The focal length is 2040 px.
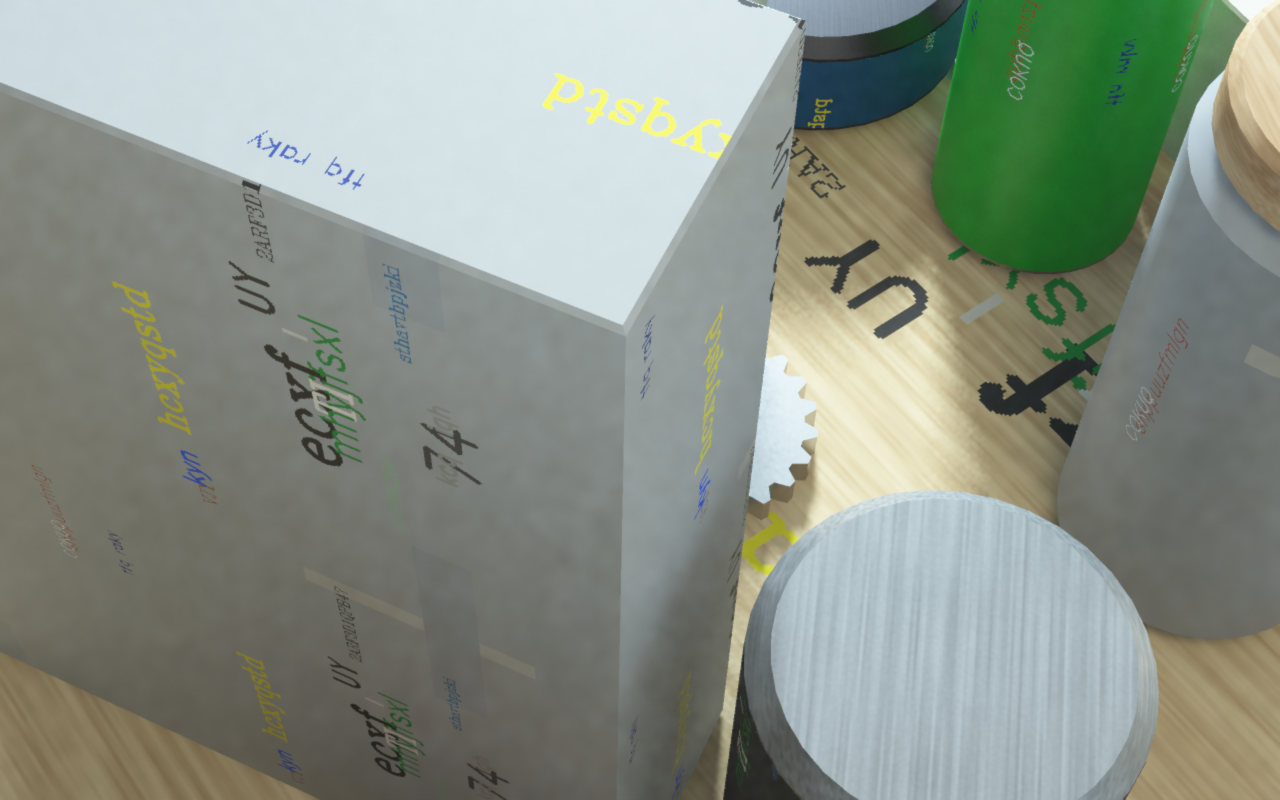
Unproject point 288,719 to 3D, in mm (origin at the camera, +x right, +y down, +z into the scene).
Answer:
(-69, 63, 403)

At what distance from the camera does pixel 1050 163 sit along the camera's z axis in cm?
47.6

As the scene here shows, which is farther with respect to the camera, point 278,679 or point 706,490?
point 278,679

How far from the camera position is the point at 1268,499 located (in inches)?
15.87

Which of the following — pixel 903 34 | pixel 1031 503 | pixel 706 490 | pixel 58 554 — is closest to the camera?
pixel 706 490

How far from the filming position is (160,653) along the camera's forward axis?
1.329 ft

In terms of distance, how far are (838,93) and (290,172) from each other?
29.2 centimetres

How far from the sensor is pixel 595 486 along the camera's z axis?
0.272m

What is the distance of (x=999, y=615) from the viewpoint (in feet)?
1.070

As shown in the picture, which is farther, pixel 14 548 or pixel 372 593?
pixel 14 548

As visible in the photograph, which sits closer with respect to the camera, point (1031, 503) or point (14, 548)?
point (14, 548)

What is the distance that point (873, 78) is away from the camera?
52.1 centimetres

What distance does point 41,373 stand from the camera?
323 mm

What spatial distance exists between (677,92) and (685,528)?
0.087 metres

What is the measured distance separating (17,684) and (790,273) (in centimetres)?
20.9

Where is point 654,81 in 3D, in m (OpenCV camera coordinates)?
(0.002, -0.041, 0.260)

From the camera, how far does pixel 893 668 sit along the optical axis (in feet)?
1.052

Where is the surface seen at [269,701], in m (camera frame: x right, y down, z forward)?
(-0.072, 0.059, 0.399)

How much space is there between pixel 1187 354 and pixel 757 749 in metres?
0.123

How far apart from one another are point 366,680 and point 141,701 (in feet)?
0.298

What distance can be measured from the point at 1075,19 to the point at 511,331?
0.228 meters

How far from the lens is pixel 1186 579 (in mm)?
435

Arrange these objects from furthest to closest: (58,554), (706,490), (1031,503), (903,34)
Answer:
1. (903,34)
2. (1031,503)
3. (58,554)
4. (706,490)
